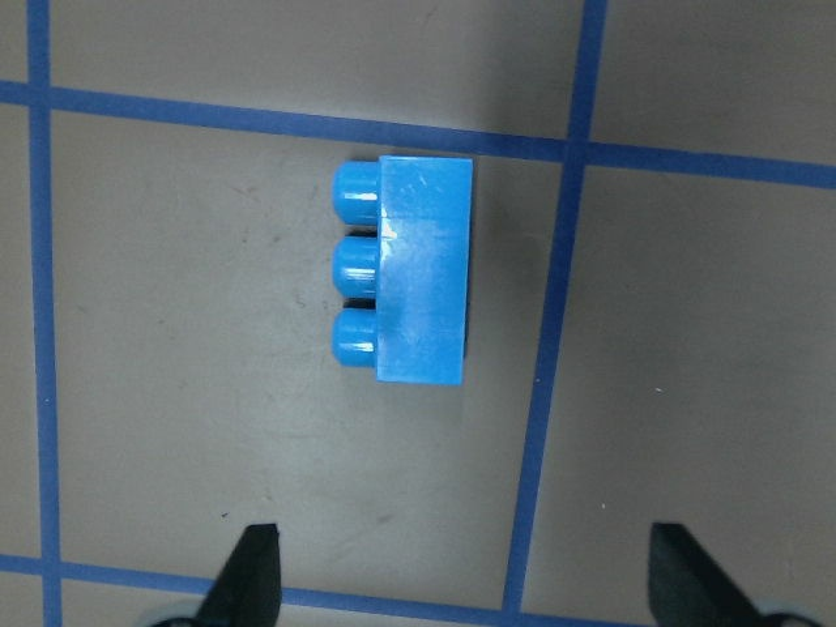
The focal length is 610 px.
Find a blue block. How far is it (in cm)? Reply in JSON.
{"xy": [410, 268], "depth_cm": 25.3}
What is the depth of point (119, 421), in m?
0.30
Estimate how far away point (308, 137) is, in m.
0.27
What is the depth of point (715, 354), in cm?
29.0
